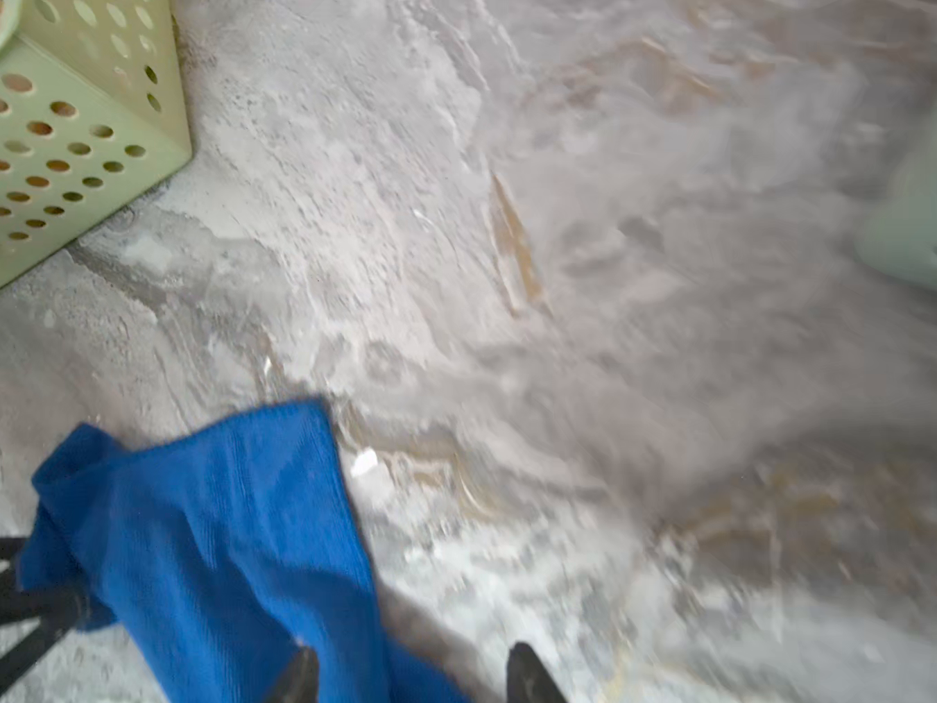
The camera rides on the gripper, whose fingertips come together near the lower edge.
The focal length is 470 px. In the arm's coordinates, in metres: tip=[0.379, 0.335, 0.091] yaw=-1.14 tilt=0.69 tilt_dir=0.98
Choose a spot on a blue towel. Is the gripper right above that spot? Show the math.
Blue towel: at (222, 536)
Spot straight below the gripper: (493, 582)
Error right in the image ~ -0.115 m
Error up in the image ~ 0.010 m
Image right, in the arm's axes = (cos(yaw), sin(yaw)) = (cos(-1.14), sin(-1.14)) = (0.418, -0.909)
Image up, in the arm's axes = (-sin(yaw), cos(yaw)) = (0.909, 0.418)
Move = error right * image right + error up * image up = -0.115 * (0.418, -0.909) + 0.010 * (0.909, 0.418) = (-0.039, 0.109) m
Target = tip + move = (0.379, 0.335) + (-0.039, 0.109) = (0.340, 0.444) m
Distance to move = sqrt((-0.039)**2 + 0.109**2) = 0.116 m
Lined up (within 0.02 m)? 0.116 >= 0.02, so no
